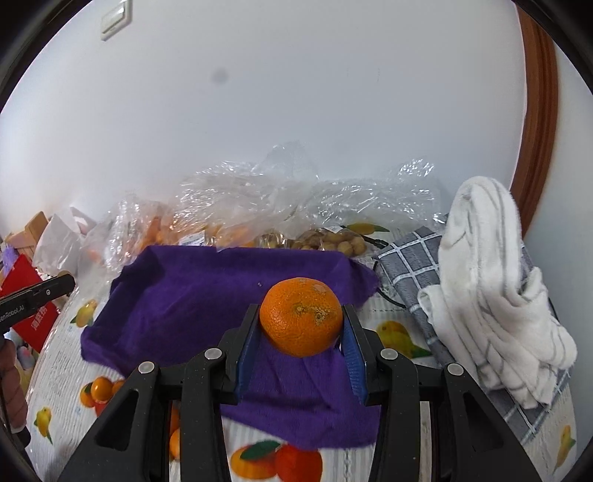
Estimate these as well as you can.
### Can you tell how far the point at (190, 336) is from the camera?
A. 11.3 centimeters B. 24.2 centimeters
B. 24.2 centimeters

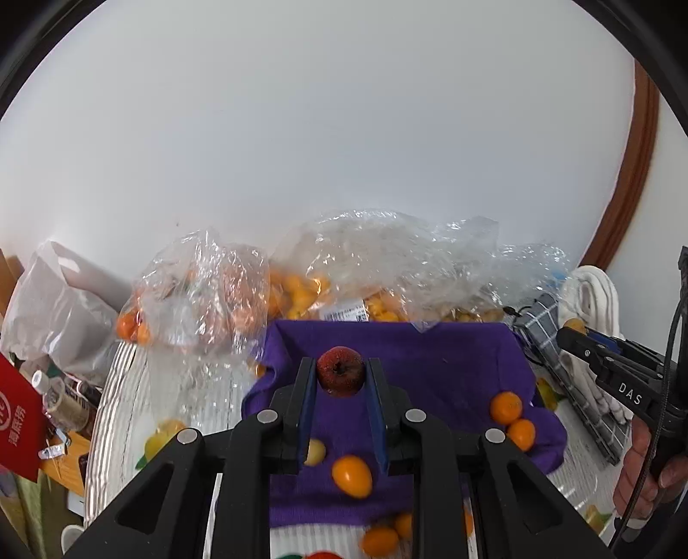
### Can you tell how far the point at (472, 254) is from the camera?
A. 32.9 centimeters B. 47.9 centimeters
A. 32.9 centimeters

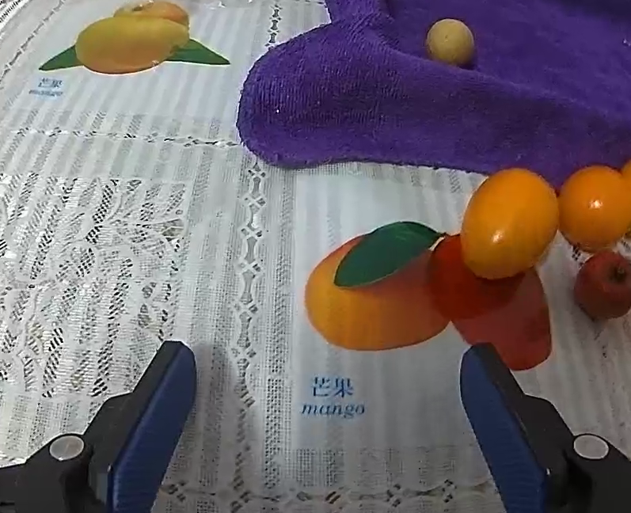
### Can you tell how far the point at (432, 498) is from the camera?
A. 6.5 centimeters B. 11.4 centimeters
B. 11.4 centimeters

